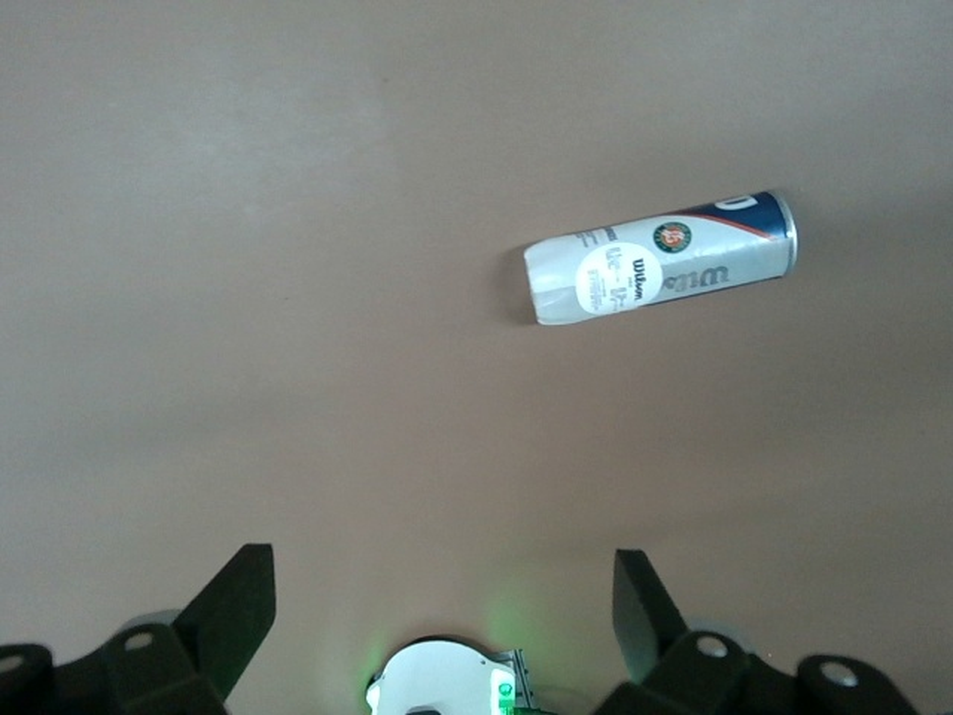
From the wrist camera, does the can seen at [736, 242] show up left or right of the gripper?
Right.
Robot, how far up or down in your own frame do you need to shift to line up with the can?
13.3 cm up.
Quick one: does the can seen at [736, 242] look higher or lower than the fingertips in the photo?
Higher.
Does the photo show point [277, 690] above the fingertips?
No.
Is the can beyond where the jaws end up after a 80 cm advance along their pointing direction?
No.
